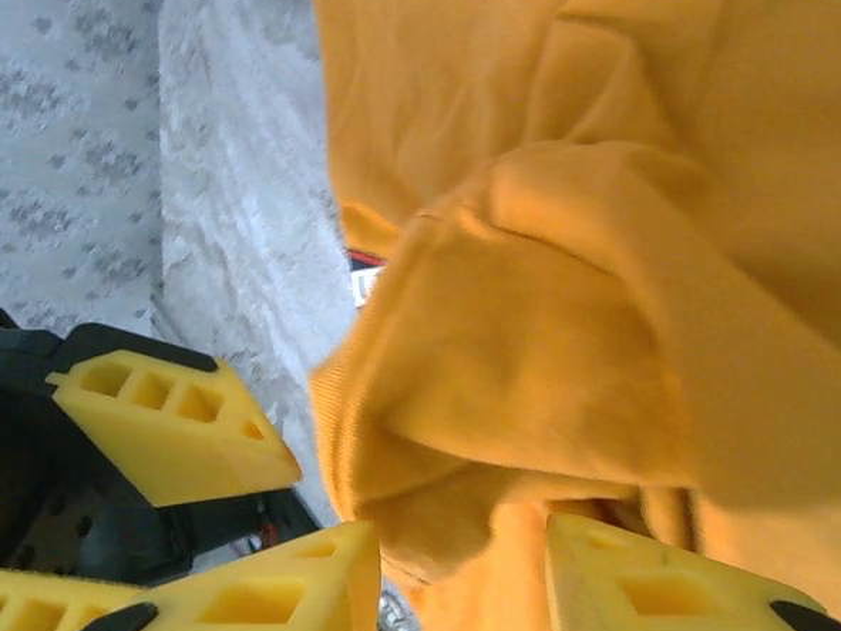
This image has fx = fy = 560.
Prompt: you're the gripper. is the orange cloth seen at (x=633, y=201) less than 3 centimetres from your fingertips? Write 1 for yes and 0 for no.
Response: 0

